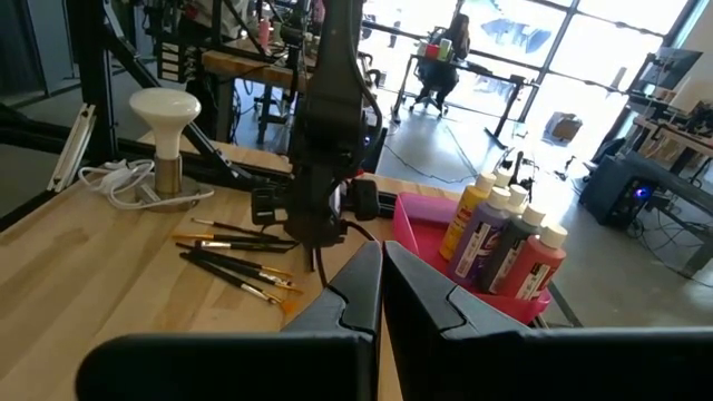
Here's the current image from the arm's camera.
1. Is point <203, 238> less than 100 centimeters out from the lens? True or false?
True.
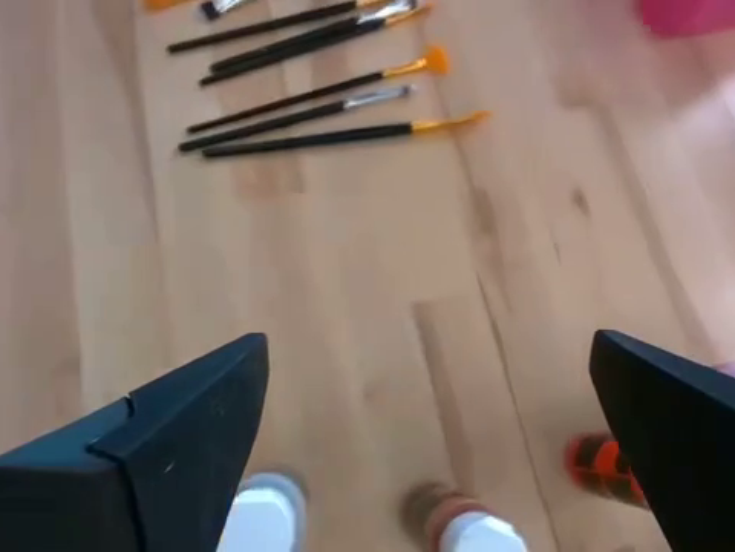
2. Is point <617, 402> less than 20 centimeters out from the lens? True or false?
True.
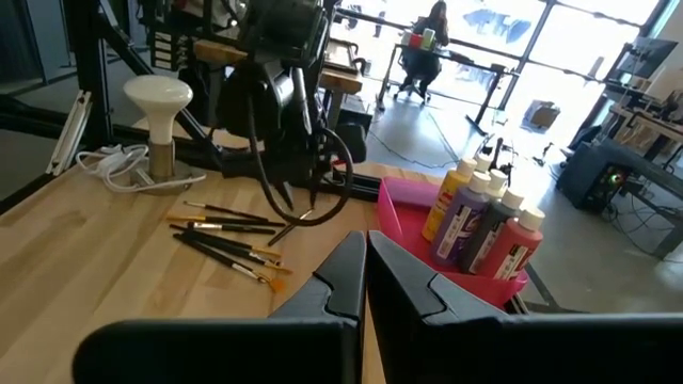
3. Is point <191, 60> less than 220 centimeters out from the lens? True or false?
True.
